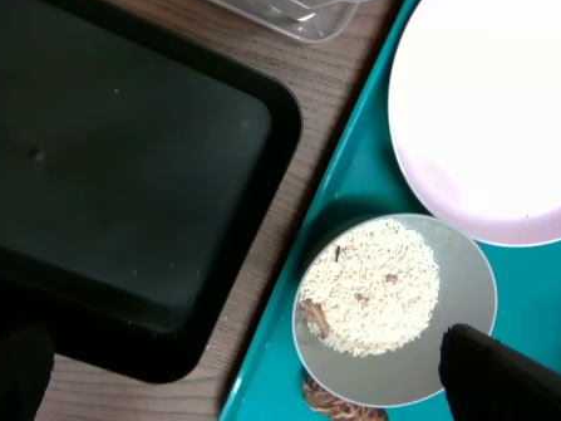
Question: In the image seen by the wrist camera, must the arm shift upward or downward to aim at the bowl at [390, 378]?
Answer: Down

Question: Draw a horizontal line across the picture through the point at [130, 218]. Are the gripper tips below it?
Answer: Yes

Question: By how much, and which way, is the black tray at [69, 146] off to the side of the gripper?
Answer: 10.6 cm left

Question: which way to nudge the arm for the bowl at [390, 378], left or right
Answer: Right

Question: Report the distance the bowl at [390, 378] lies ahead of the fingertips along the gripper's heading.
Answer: ~11.0 cm

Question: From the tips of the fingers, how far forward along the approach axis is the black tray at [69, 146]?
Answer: ~16.0 cm

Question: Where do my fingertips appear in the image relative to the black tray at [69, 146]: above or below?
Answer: Below

